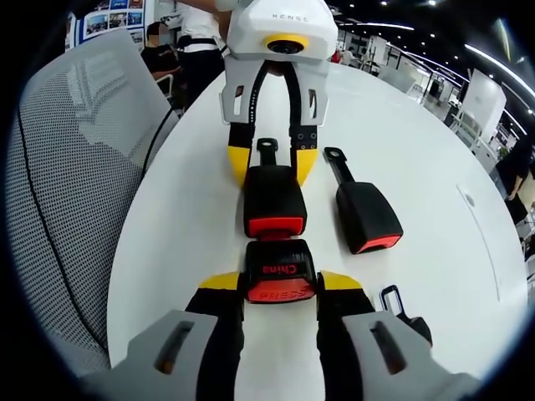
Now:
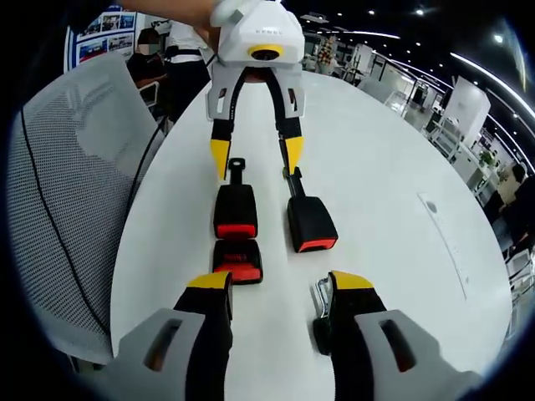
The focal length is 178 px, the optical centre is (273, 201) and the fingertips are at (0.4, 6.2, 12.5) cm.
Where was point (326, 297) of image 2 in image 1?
[395, 308]
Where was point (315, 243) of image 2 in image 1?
[379, 241]
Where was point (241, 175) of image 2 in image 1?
[274, 156]
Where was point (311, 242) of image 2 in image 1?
[375, 241]
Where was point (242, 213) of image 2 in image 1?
[281, 202]
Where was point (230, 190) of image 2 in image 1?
[262, 173]
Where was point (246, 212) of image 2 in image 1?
[287, 201]
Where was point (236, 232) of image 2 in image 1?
[276, 228]
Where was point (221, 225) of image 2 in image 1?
[254, 220]
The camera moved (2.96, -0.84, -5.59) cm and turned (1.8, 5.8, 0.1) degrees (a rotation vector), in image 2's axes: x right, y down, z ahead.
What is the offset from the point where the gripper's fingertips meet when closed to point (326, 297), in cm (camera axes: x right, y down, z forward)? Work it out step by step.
In image 1: (395, 308)
Lens distortion: too large to triangulate
Estimated depth ≈ 17.2 cm
Right of the camera ≈ 5.9 cm
Down from the camera ≈ 10.7 cm
From the fingertips = (right, down, depth) − fingertips = (5.9, 10.7, 17.2) − (0.4, 6.2, 12.5) = (5.5, 4.5, 4.7) cm
If I closed now, would that point be between the fingertips? no
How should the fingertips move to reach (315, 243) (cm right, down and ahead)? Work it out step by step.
In image 1: (379, 241)
Lens distortion: too large to triangulate
Estimated depth ≈ 19.6 cm
Right of the camera ≈ 4.8 cm
Down from the camera ≈ 4.8 cm
From the fingertips = (right, down, depth) − fingertips = (4.8, 4.8, 19.6) − (0.4, 6.2, 12.5) = (4.4, -1.4, 7.1) cm
If I closed now, would that point be between the fingertips? no
